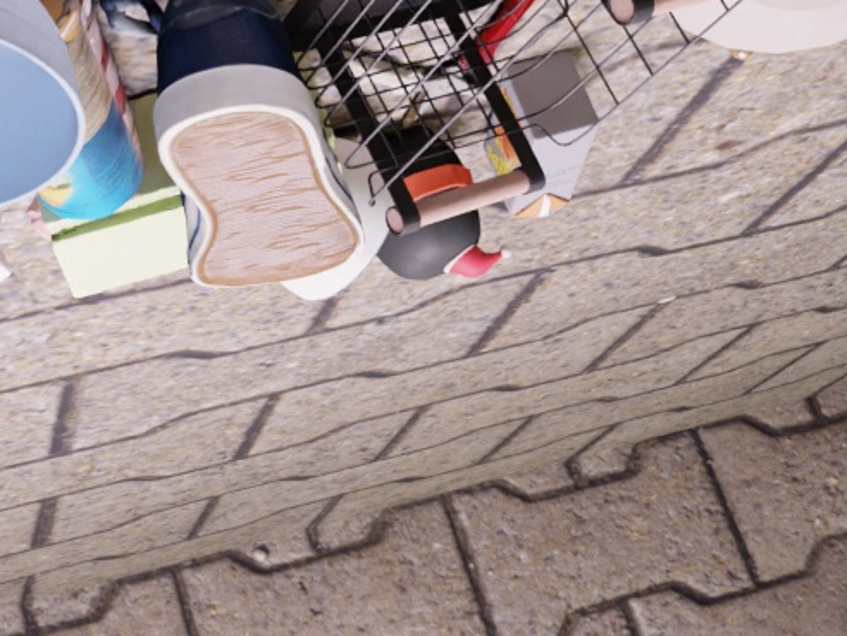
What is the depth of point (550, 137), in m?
1.114
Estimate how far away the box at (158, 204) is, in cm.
97.7
